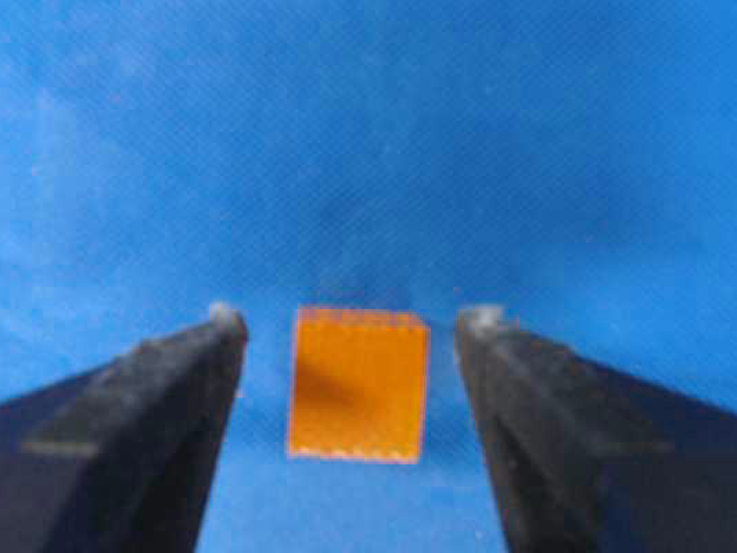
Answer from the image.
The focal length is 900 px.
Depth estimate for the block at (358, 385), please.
16.5 centimetres
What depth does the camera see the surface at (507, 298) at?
19.0 centimetres
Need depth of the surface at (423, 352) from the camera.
16.5 centimetres
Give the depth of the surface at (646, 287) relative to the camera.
19.1 centimetres
